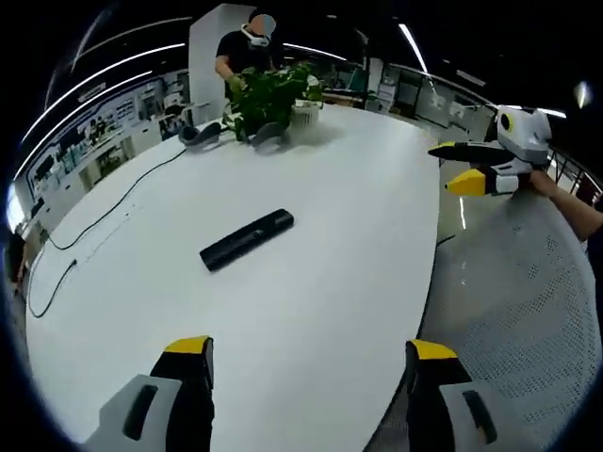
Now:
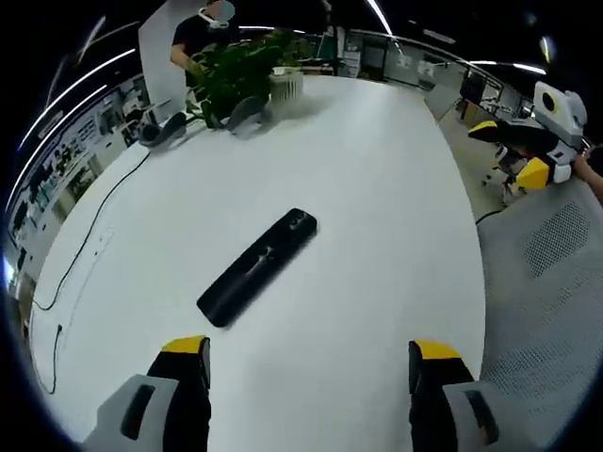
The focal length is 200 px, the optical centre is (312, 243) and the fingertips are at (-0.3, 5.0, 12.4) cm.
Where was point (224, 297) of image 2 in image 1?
[220, 252]
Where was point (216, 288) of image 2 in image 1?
[215, 247]
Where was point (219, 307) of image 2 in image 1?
[214, 258]
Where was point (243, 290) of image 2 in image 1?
[234, 250]
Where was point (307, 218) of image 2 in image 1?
[289, 217]
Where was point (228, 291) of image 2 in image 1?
[223, 250]
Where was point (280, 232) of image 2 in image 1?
[269, 221]
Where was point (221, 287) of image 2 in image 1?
[219, 247]
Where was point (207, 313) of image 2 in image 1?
[206, 260]
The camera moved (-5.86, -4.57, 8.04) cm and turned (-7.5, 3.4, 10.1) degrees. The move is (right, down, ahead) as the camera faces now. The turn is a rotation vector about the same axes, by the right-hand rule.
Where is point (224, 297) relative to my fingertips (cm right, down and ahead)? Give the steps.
Match in image 1: (220, 252)
Lens distortion: small
With the camera's turn undone = (220, 252) rotated by (7.5, -3.4, -10.1) degrees = (206, 243)
Shift in y = 243 - 297 = -54 px
Pixels from centre = 243 - 243 = 0 px
Depth = (focal length · move down - pixels from centre · move ahead) / shift = (200 · (-4.57) - 0 · 8.04) / (-54) = (-914 - 0) / (-54) = -914 / (-54) = 16.9 cm
Right of the camera ≈ -8.2 cm
Down from the camera ≈ 5.0 cm
From the fingertips = (right, down, depth) - fingertips = (-8.2, 5.0, 16.9) - (-0.3, 5.0, 12.4) = (-7.9, 0.0, 4.5) cm
Is that point where the fingertips would close? no
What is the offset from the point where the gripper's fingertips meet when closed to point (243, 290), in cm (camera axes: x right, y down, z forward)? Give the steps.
Match in image 1: (234, 250)
Lens distortion: small
With the camera's turn undone = (234, 250) rotated by (7.5, -3.4, -10.1) degrees = (220, 239)
Shift in y = 239 - 290 = -51 px
Pixels from centre = 239 - 243 = -4 px
Depth = (focal length · move down - pixels from centre · move ahead) / shift = (200 · (-4.57) - (-4) · 8.04) / (-51) = (-914 - (-32.16)) / (-51) = -881.84 / (-51) = 17.3 cm
Right of the camera ≈ -6.3 cm
Down from the camera ≈ 4.3 cm
From the fingertips = (right, down, depth) - fingertips = (-6.3, 4.3, 17.3) - (-0.3, 5.0, 12.4) = (-6.0, -0.7, 4.9) cm
Is that point where the fingertips would close? no
